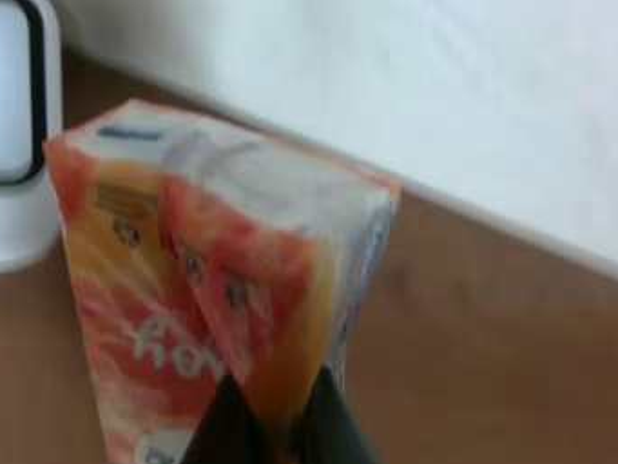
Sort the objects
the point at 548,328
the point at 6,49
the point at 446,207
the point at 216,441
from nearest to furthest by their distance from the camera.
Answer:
the point at 216,441, the point at 6,49, the point at 446,207, the point at 548,328

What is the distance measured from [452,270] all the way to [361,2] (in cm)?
27.3

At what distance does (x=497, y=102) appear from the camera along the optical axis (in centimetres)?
36.8

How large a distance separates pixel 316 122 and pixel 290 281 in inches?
13.10

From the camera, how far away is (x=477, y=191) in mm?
487

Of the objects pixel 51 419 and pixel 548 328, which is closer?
pixel 51 419

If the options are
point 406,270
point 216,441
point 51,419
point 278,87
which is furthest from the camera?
point 406,270

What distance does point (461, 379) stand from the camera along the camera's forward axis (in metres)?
0.479

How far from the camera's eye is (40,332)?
11.52 inches

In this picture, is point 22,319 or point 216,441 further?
point 22,319

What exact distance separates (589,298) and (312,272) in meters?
0.624

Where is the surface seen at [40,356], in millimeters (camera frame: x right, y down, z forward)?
(-136, 63, 290)

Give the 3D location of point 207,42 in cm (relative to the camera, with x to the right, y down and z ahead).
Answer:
(-5.8, -10.8, 32.7)

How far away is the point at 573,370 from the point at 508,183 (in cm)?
22.2

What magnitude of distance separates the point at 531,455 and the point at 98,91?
44.6 centimetres

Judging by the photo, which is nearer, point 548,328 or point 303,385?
point 303,385

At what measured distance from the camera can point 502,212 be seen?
524mm

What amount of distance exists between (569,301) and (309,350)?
58.7 cm

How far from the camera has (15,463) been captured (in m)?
0.272

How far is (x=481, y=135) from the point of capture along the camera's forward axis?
405mm

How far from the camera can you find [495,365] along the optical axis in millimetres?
509

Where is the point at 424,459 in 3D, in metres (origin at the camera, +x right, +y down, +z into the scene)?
(0.082, 0.162, 0.434)

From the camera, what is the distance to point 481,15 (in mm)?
300
